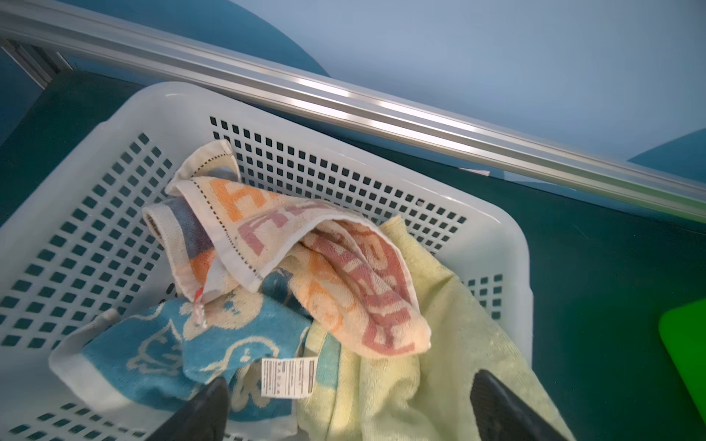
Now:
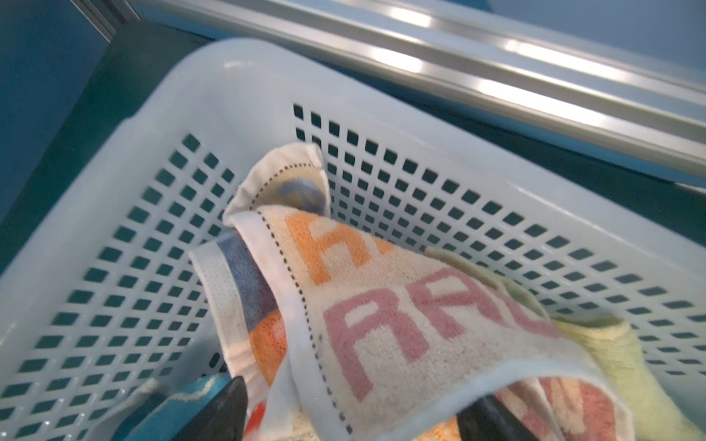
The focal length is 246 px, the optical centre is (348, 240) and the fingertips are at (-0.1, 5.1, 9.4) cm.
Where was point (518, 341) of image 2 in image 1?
[330, 211]
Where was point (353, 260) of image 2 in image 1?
[256, 204]
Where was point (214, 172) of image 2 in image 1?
[158, 159]
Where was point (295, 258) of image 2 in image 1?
[218, 205]
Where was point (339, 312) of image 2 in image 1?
[246, 225]
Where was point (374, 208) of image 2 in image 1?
[271, 182]
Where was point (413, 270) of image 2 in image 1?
[290, 203]
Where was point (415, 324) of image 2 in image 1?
[284, 215]
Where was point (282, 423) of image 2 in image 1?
[219, 286]
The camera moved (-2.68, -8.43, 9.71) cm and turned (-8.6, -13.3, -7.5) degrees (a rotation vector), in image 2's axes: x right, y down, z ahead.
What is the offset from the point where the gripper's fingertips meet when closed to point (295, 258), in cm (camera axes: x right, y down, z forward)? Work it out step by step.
In image 1: (218, 205)
Lens distortion: small
Without the rotation = (218, 205) rotated by (8.6, 13.3, 7.5) degrees = (288, 158)
Disparity in y = 158 - 258 = -100 px
Pixels from centre = 158 - 240 = -82 px
Depth = (focal length · move down - pixels from centre · move ahead) / disparity = (246 · (-8.43) - (-82) · 9.71) / (-100) = (-2073.78 - (-796.22)) / (-100) = -1277.56 / (-100) = 12.8 cm
Right of the camera = (x - centre x) · depth / focal length = (295 - 348) · 12.8 / 246 = -2.8 cm
Down from the camera = (y - centre y) · depth / focal length = (258 - 240) · 12.8 / 246 = 0.9 cm
From the fingertips = (right, down, depth) - fingertips = (-2.8, 0.9, 12.8) - (-0.1, 5.1, 9.4) = (-2.7, -4.2, 3.4) cm
Is that point where the fingertips would close? no
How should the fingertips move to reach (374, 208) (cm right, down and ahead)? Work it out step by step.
In image 1: (271, 182)
Lens distortion: small
Without the rotation = (271, 182) rotated by (8.6, 13.3, 7.5) degrees = (339, 138)
Disparity in y = 138 - 208 = -70 px
Pixels from centre = 138 - 240 = -102 px
Depth = (focal length · move down - pixels from centre · move ahead) / disparity = (246 · (-8.43) - (-102) · 9.71) / (-70) = (-2073.78 - (-990.42)) / (-70) = -1083.36 / (-70) = 15.5 cm
Right of the camera ≈ 1.7 cm
Down from the camera ≈ -1.8 cm
From the fingertips = (right, down, depth) - fingertips = (1.7, -1.8, 15.5) - (-0.1, 5.1, 9.4) = (1.8, -6.9, 6.1) cm
Is that point where the fingertips would close? no
